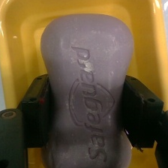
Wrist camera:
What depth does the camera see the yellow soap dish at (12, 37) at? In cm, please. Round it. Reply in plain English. From where the picture was taken, the yellow soap dish at (12, 37) is about 9cm away.
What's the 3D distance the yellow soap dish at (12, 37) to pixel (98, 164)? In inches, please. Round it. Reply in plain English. The distance from the yellow soap dish at (12, 37) to pixel (98, 164) is 3in.
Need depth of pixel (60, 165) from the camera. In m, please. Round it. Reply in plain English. Relative to the camera, pixel (60, 165) sits at a depth of 0.07m.
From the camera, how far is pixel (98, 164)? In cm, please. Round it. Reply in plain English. The distance from the camera to pixel (98, 164) is 7cm.
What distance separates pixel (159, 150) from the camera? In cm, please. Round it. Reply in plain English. The z-distance from the camera to pixel (159, 150) is 7cm.
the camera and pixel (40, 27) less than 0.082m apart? no
